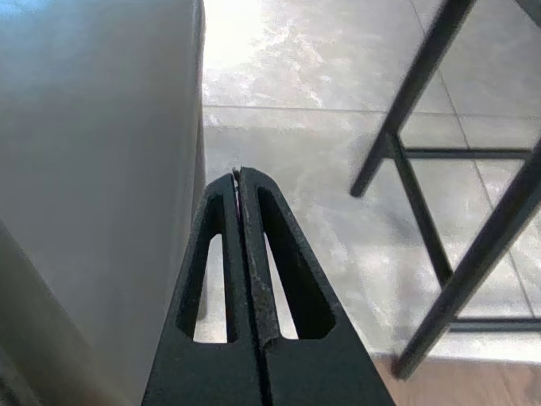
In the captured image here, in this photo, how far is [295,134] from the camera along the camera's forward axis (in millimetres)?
1199

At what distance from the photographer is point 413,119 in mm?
1277

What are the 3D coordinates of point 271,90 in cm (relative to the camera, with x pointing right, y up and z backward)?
(-0.3, 28.3, -130.2)

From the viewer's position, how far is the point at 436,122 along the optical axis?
1.275 meters

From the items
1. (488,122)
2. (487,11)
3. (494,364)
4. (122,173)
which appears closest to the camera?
(122,173)

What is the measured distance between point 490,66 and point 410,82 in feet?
2.323

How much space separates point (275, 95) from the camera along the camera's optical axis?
50.71 inches

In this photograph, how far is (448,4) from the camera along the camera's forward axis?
2.413 ft

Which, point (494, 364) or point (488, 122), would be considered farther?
point (488, 122)

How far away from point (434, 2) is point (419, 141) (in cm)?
64.1

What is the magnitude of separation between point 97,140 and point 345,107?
105.3cm

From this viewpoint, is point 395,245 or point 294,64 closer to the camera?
point 395,245

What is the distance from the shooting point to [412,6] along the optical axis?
1.617 meters

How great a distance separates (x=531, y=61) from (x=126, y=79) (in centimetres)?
140.5

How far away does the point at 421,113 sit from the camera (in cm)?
129.2

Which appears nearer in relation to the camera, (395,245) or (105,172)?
(105,172)

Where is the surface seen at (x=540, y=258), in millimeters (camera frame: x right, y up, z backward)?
(493, -103, -1027)

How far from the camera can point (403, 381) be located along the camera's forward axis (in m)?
0.839

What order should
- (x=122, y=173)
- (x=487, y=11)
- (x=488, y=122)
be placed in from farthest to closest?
(x=487, y=11) → (x=488, y=122) → (x=122, y=173)

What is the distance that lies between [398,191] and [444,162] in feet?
0.492

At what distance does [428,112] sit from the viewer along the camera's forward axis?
1295 millimetres

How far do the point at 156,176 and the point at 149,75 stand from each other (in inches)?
3.93

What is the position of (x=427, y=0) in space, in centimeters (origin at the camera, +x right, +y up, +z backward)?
(46.9, 61.7, -164.2)
